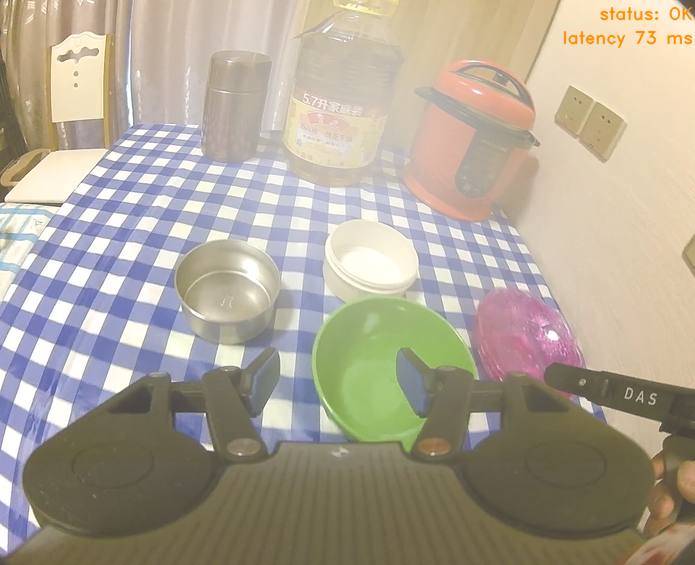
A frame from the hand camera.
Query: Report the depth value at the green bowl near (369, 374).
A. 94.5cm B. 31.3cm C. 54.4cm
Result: B. 31.3cm
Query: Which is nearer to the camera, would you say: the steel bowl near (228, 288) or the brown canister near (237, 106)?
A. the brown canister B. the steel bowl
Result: B. the steel bowl
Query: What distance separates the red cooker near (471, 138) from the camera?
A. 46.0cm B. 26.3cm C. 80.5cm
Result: A. 46.0cm
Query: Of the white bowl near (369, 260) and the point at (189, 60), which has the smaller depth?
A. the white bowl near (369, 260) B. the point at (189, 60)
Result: A. the white bowl near (369, 260)
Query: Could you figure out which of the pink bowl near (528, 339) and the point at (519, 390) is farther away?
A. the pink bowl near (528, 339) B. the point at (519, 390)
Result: A. the pink bowl near (528, 339)
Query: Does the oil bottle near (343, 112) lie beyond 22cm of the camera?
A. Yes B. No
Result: A. Yes
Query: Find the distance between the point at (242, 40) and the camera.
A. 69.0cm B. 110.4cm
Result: B. 110.4cm
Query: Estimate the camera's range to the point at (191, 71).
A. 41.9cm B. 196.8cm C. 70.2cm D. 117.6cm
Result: D. 117.6cm
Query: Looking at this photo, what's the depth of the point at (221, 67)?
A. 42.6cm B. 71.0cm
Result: A. 42.6cm
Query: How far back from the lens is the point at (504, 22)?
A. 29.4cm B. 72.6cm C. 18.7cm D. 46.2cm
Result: D. 46.2cm
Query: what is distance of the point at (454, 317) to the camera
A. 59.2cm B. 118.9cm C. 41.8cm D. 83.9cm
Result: C. 41.8cm
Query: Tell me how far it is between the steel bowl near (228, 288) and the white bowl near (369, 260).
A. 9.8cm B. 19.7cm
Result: B. 19.7cm
